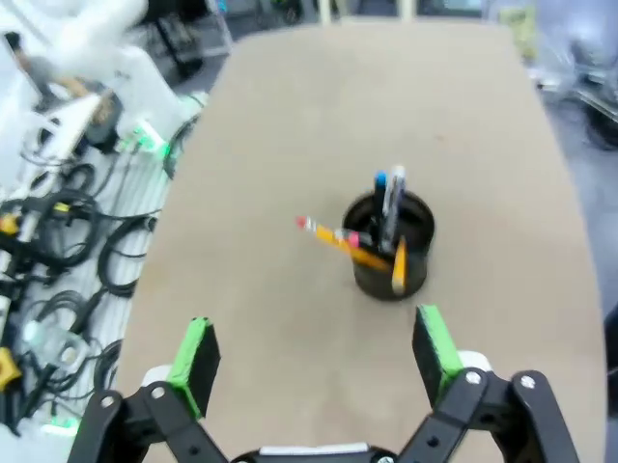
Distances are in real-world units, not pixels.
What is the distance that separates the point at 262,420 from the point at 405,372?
6.14 inches

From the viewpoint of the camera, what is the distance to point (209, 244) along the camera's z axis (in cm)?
44.9

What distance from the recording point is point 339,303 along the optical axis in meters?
0.375

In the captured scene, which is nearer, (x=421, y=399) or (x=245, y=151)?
(x=421, y=399)

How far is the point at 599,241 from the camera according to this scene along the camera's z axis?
110.5 cm

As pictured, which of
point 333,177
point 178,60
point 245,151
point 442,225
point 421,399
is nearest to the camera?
point 421,399

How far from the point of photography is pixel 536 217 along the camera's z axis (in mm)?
364

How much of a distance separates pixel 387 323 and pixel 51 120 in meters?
1.192

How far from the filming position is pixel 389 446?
0.964ft

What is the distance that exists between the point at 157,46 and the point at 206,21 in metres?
0.535

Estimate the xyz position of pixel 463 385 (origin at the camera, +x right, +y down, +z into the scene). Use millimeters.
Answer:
(42, 40, 84)

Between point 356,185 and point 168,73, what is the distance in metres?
2.642

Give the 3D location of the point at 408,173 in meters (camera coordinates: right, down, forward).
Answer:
(0.127, -0.084, 0.433)

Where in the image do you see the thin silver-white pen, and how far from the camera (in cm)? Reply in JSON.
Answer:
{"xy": [396, 198], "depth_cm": 29.4}

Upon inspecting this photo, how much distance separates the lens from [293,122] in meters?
0.522

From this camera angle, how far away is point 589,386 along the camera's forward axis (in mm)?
261

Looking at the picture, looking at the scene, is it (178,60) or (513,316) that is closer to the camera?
(513,316)

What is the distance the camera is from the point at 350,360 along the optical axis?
1.128 feet
